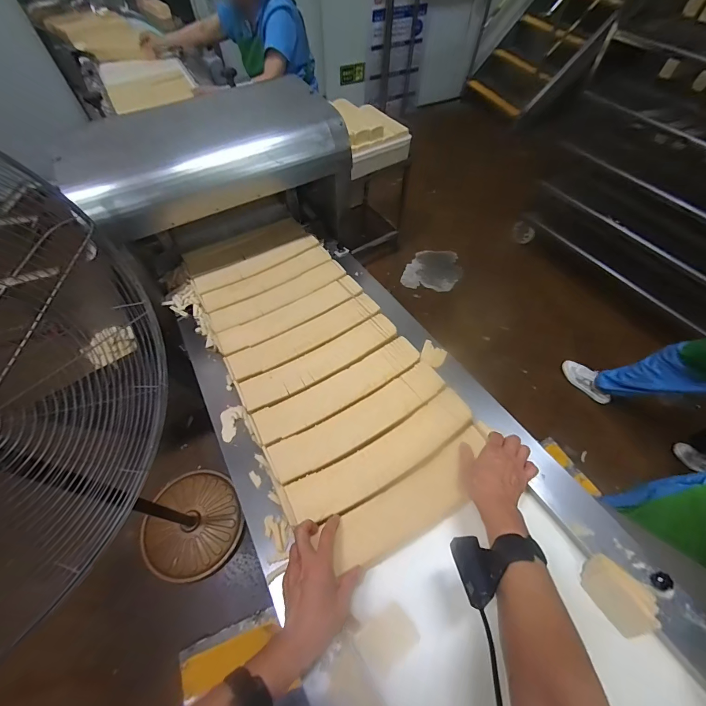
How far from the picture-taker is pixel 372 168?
5.684ft

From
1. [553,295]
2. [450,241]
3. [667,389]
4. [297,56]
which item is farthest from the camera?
[450,241]

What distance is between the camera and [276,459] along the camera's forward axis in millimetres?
622

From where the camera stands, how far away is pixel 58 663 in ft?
4.623

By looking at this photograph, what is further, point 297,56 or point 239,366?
point 297,56

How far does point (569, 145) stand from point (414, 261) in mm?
1159

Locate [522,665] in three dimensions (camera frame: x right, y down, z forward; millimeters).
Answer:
(160, 294, 318)

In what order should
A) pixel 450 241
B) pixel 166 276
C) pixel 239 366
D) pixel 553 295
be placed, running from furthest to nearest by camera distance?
pixel 450 241
pixel 553 295
pixel 166 276
pixel 239 366

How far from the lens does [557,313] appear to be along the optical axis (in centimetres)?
222.9

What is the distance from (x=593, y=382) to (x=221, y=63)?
9.709 ft

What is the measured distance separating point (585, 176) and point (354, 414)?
2.405 m

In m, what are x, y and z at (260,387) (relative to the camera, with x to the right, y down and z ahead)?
(-0.197, 0.073, 0.722)

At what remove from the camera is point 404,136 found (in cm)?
172.0

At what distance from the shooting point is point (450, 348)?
2034 millimetres

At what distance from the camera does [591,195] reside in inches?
84.47

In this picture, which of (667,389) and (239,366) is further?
(667,389)

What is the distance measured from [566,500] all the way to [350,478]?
385 mm

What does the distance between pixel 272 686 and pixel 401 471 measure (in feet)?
1.055

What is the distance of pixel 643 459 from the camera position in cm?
169.0

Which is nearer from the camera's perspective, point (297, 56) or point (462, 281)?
point (297, 56)

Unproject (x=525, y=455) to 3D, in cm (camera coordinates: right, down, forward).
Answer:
(28.2, 16.7, 55.1)

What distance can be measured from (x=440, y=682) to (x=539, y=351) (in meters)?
1.914

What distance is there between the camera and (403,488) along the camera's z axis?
22.58 inches
